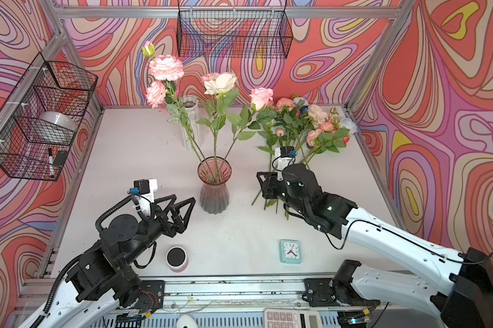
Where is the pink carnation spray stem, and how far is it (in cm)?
(163, 70), 57.9 cm
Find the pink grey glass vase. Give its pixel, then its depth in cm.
(214, 172), 80.8 cm
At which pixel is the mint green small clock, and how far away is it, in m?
(290, 251), 0.806 m
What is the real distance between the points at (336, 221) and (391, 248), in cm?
9.9
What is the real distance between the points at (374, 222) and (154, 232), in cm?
46.0
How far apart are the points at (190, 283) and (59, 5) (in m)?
0.995
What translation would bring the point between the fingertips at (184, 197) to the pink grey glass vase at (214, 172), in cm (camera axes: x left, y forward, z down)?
-7.9, 11.3, -4.9
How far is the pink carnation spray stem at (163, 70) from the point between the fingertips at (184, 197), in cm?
33.3
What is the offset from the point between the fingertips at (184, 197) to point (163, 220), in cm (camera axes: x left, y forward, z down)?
3.6, -10.3, 2.4
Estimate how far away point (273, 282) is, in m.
0.780
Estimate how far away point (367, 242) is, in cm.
51.5
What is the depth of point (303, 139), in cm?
108.9
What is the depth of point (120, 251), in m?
0.527
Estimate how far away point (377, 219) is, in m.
0.526
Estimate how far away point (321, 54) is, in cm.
108.4
